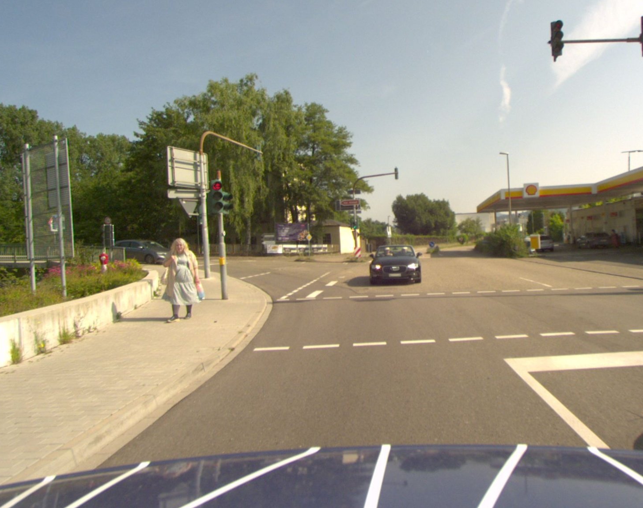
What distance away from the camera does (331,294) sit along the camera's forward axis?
12.7 m

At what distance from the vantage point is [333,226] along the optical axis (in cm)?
4701

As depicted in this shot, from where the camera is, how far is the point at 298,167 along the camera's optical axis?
3795 centimetres

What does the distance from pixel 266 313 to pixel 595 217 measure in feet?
134

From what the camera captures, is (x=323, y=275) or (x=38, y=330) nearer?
(x=38, y=330)

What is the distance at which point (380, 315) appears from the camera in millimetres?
8488

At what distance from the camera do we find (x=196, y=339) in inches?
292

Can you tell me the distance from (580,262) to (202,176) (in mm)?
17920

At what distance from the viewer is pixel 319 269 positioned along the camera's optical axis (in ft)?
76.7

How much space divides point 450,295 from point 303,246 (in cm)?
2966

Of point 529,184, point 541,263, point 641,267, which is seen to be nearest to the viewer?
point 641,267

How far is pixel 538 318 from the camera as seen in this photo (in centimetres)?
713

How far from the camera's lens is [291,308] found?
411 inches

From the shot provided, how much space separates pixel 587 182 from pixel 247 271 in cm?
2665

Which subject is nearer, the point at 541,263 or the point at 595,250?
the point at 541,263

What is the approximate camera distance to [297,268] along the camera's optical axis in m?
24.6

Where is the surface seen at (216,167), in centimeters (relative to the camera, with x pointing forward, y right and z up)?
(3237, -772, 665)

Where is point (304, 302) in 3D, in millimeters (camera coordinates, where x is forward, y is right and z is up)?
(11291, -372, -1332)

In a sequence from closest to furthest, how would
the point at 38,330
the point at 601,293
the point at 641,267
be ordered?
the point at 38,330, the point at 601,293, the point at 641,267

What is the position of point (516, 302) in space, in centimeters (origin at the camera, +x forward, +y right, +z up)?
(883, 458, -115)

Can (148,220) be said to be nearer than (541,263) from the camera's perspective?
No

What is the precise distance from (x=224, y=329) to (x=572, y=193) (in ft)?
114

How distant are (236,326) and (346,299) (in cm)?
392
